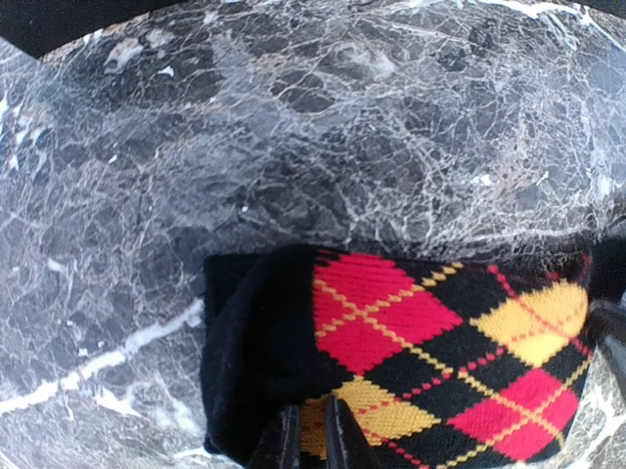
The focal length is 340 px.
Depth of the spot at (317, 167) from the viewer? I'd say 10.2 centimeters.
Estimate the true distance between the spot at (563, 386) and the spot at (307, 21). About 16.8 centimeters apart.
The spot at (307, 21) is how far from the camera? It's roughly 10.1 centimeters from the lens.
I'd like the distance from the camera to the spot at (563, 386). 9.5 centimeters, roughly.
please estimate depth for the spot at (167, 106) I'd say 10.0 centimeters.
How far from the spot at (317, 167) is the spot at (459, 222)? Straight line: 5.0 centimeters.
